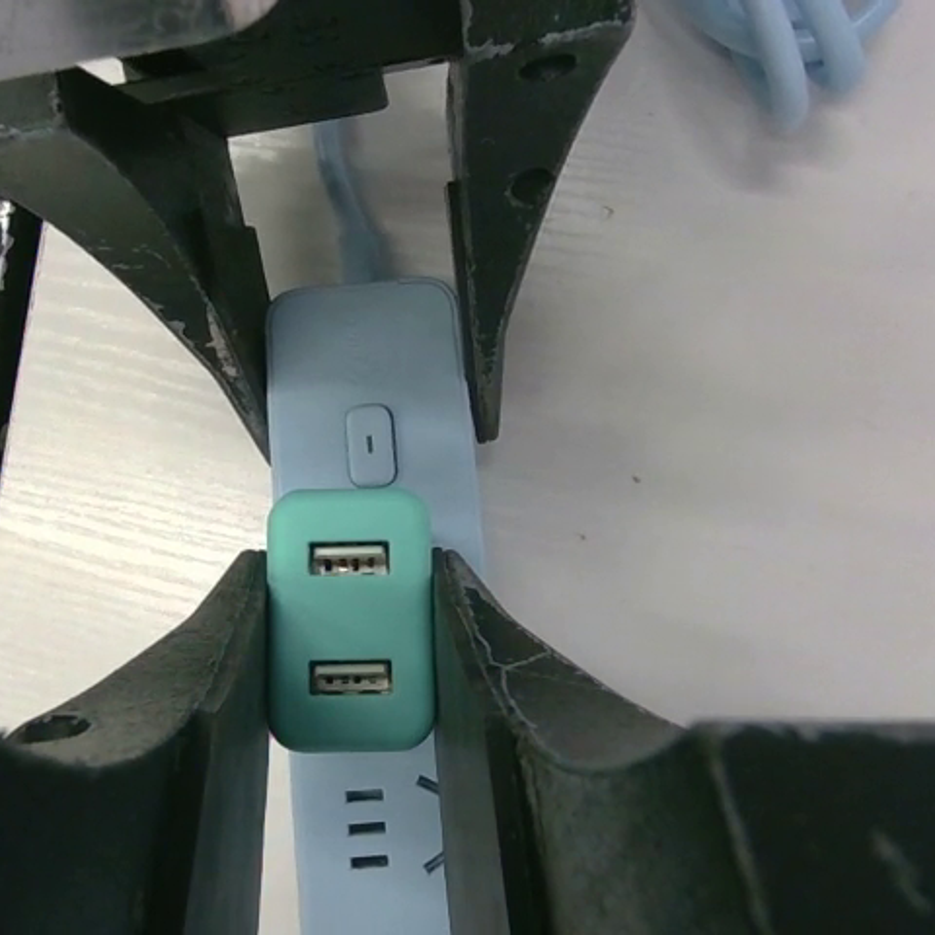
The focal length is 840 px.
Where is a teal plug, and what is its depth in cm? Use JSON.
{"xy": [351, 632], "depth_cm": 12.6}
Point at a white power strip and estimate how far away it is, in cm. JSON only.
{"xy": [363, 339], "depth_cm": 18.7}
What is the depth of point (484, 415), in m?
0.19
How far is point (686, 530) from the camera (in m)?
0.22
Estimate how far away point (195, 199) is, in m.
0.16
